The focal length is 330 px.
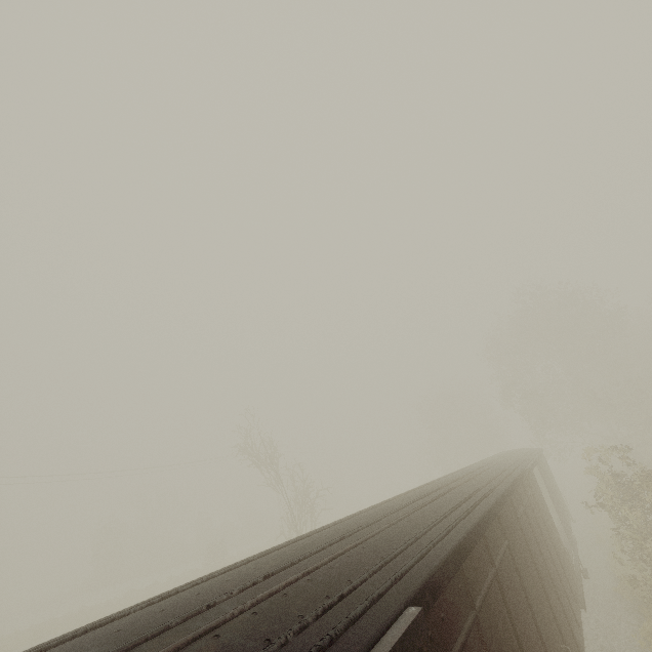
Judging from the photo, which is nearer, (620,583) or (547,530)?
(547,530)

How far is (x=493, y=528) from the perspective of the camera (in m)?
5.22

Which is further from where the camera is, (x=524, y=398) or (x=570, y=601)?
(x=524, y=398)

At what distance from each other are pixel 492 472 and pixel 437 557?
7829 millimetres

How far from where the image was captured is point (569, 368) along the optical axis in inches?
1218

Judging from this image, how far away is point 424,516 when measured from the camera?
4971mm

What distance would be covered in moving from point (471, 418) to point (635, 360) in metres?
18.4

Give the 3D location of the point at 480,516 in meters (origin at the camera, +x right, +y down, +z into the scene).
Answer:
(2.28, 2.83, 4.84)

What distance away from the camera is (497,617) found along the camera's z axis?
392 centimetres

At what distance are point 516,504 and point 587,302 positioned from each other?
29.1 meters

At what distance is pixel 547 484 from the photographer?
48.9 feet

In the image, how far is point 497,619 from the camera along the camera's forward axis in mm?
3898

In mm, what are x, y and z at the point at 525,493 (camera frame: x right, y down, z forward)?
(5487, 4652, 8998)

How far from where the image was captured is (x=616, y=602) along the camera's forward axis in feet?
38.4

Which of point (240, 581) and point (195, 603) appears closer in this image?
point (195, 603)

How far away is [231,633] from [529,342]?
1372 inches

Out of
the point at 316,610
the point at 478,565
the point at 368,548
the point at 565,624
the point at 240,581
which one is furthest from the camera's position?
the point at 565,624

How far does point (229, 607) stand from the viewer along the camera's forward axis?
8.28ft

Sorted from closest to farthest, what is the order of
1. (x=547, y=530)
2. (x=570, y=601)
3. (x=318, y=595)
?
(x=318, y=595)
(x=570, y=601)
(x=547, y=530)

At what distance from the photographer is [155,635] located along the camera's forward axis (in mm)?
2186

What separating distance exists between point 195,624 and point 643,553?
50.0 feet
